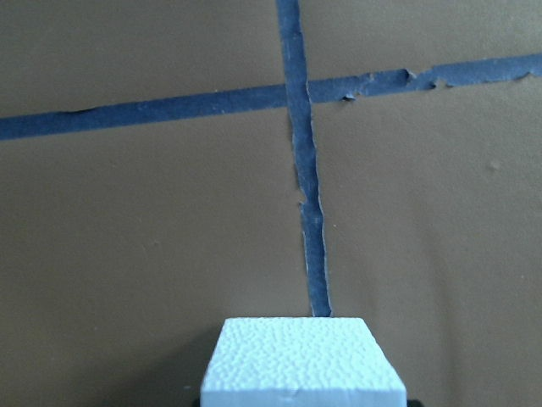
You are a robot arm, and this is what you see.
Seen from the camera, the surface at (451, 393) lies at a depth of 17.3 centimetres.
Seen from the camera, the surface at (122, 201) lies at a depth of 17.3 centimetres.
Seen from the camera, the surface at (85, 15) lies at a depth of 17.0 centimetres.
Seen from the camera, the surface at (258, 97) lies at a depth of 16.9 centimetres.
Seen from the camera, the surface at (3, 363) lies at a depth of 17.7 centimetres.
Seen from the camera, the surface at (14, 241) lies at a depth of 17.4 centimetres.
